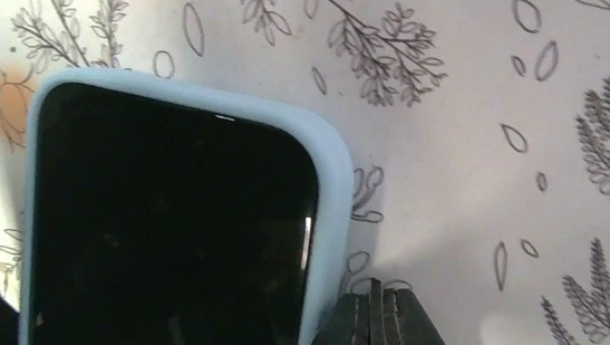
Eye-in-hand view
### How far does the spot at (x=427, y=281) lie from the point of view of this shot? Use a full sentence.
From the lens, the spot at (x=427, y=281) is about 9.3 cm away.

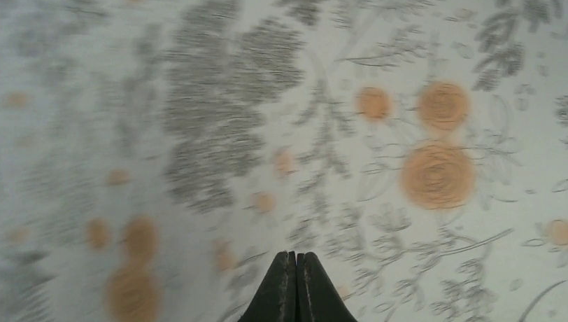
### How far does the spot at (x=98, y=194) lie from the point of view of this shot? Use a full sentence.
From the lens, the spot at (x=98, y=194) is about 23.4 cm away.

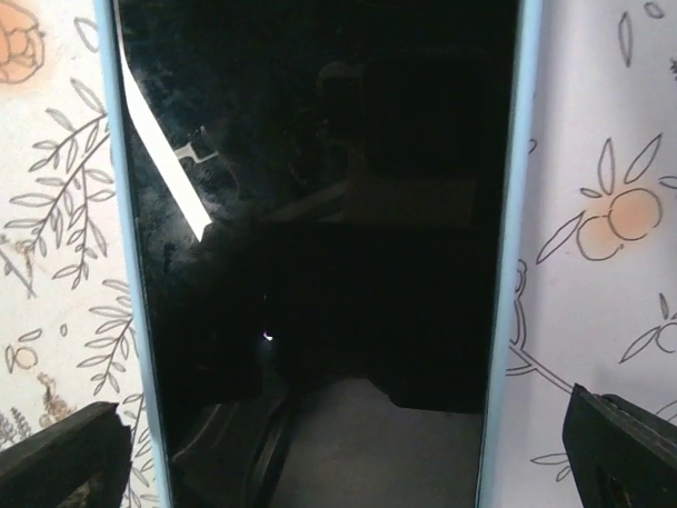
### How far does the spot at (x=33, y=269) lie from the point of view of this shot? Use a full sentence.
From the lens, the spot at (x=33, y=269) is about 11.2 cm away.

